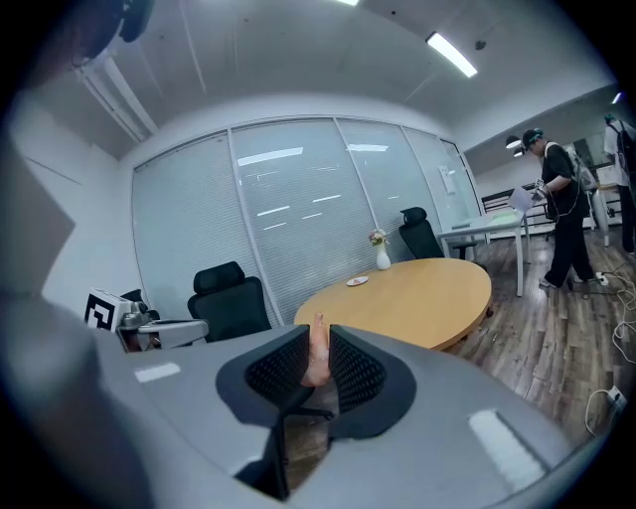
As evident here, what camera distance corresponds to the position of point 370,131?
4.966ft

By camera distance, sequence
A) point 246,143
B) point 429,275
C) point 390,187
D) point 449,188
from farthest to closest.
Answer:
point 449,188, point 390,187, point 246,143, point 429,275

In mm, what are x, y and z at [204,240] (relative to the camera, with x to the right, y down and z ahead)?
(-902, -97, 1009)

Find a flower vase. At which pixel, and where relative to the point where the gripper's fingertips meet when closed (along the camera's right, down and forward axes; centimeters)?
[382,256], offset (49.4, -1.8, 100.6)

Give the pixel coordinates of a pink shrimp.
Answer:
(317, 356)

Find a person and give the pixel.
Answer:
[561,204]

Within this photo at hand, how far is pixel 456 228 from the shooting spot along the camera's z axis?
1.50 meters

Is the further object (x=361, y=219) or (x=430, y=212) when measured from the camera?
(x=430, y=212)

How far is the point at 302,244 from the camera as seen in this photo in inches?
48.10

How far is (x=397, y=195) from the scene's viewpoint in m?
1.51

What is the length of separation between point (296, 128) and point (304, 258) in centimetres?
133.1

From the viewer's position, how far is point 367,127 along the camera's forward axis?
4.953 ft

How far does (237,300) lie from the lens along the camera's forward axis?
0.91 meters

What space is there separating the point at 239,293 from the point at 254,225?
538 millimetres

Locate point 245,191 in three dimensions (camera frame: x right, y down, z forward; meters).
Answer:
(-0.609, -0.509, 1.127)

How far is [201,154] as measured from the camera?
3.356ft

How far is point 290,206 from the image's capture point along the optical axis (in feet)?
3.99

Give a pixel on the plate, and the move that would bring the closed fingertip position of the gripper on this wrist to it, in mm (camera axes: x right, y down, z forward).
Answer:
[358,281], offset (282, 154, 921)

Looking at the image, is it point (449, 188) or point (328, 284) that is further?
point (449, 188)

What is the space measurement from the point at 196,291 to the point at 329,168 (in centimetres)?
150.2

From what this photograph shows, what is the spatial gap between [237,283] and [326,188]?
1085mm
